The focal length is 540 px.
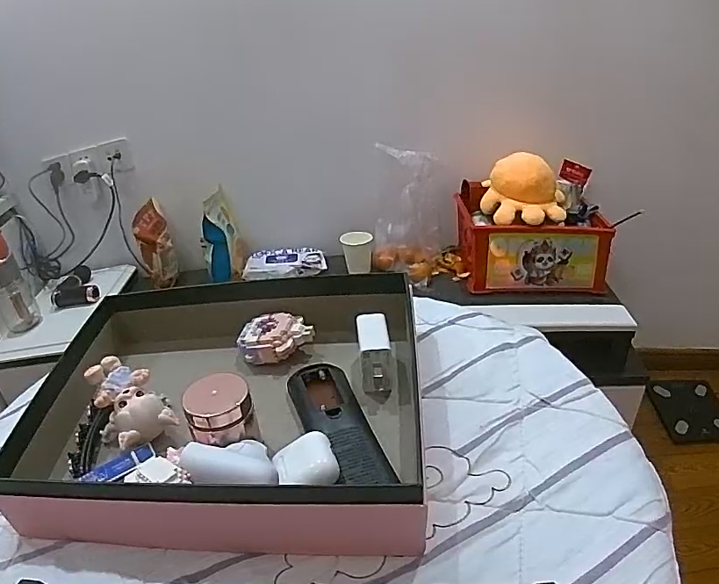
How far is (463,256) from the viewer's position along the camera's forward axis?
1243 mm

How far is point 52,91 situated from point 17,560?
48.32 inches

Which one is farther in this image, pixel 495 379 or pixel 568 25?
pixel 568 25

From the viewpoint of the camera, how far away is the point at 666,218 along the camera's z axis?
4.268ft

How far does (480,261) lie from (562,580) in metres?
0.923

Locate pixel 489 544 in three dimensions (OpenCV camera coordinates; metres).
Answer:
(0.079, 0.140, 0.282)

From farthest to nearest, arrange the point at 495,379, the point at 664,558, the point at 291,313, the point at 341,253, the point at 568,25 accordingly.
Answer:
the point at 341,253, the point at 568,25, the point at 291,313, the point at 495,379, the point at 664,558

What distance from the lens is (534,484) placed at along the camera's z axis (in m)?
0.318

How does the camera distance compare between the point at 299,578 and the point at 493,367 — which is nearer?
the point at 299,578

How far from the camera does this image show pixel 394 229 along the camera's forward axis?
49.42 inches

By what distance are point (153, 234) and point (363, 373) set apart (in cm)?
99.4

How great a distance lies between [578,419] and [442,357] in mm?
124

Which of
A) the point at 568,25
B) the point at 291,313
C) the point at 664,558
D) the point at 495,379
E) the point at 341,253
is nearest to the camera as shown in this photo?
the point at 664,558

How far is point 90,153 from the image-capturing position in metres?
1.218

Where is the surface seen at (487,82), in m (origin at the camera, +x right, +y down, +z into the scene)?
(0.299, -0.495, 1.167)

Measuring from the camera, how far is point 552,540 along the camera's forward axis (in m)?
0.280

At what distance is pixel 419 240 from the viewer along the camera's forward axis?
1.246 meters

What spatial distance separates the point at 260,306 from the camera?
18.68 inches

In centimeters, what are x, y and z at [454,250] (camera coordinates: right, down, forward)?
(23.2, -10.7, 132.7)

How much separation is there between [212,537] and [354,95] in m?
1.085

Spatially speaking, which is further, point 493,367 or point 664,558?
point 493,367

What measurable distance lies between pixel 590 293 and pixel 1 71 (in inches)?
59.60

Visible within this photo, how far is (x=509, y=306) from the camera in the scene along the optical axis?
3.683 feet
